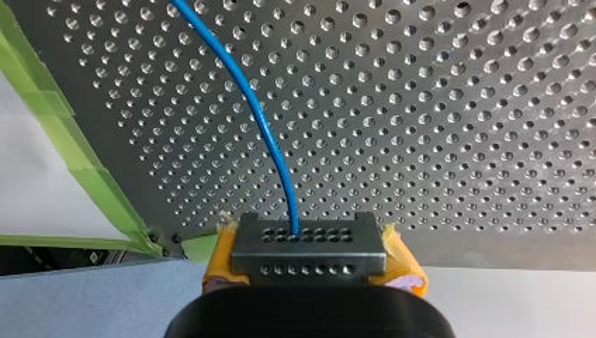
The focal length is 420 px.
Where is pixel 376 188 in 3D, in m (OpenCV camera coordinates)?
(0.067, 0.006, 0.373)

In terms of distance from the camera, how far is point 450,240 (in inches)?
16.17

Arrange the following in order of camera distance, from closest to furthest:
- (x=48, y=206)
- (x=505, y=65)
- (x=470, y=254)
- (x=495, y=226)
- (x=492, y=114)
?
1. (x=505, y=65)
2. (x=492, y=114)
3. (x=495, y=226)
4. (x=470, y=254)
5. (x=48, y=206)

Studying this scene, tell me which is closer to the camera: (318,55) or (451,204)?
(318,55)

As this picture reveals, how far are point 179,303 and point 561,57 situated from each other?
0.51 metres

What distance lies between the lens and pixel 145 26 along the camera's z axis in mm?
293

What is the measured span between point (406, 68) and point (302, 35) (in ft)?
0.24

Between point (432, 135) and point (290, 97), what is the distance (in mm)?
111

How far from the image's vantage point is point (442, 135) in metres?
0.32

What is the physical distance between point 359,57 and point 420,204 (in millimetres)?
161

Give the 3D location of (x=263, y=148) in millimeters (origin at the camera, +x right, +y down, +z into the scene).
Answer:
(-31, -28, 360)

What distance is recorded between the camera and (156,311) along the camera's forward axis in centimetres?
57.9

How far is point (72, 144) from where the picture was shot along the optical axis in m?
0.40

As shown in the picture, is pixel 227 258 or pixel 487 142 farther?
pixel 487 142

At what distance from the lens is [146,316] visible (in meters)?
0.58

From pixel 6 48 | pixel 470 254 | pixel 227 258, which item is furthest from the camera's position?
pixel 470 254

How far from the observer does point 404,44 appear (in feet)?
0.89

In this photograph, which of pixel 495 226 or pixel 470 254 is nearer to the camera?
pixel 495 226

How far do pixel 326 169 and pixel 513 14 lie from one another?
0.587 ft

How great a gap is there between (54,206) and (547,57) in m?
0.50

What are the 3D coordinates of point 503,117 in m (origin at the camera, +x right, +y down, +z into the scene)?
(0.143, -0.044, 0.299)

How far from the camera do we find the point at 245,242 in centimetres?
11.1

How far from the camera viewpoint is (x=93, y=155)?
1.329 feet
